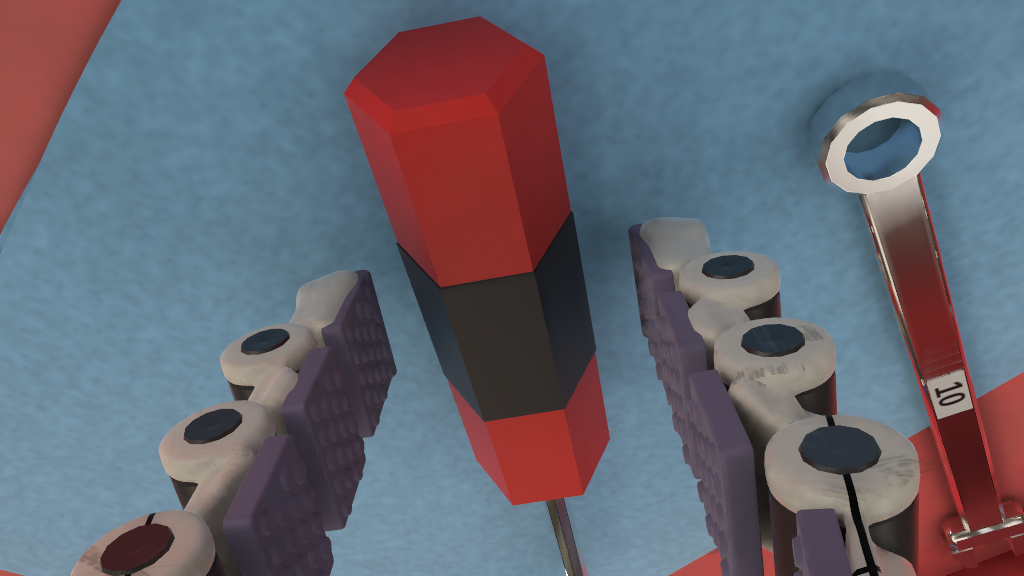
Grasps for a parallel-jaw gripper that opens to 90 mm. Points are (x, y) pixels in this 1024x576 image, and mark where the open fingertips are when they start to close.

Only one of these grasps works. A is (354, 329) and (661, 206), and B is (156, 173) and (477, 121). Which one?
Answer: A

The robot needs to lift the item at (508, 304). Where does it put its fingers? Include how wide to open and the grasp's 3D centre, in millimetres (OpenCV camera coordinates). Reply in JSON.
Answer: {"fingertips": [[361, 295], [642, 246]], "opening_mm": 54, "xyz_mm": [-2, -3, 165]}

